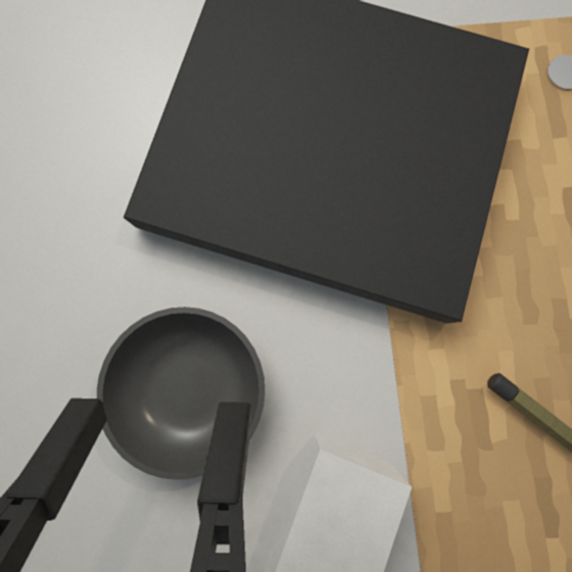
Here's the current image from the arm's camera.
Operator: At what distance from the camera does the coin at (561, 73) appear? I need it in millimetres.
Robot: Roughly 236 millimetres from the viewpoint.
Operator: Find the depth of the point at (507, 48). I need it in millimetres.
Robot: 218 millimetres.
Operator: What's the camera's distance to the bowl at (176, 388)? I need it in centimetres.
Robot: That's 20.8 centimetres.
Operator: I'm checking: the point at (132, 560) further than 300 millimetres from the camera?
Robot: no
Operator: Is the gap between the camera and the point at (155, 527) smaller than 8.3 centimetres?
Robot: no
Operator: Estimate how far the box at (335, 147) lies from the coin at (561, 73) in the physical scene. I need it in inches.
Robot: Roughly 5.9 inches.
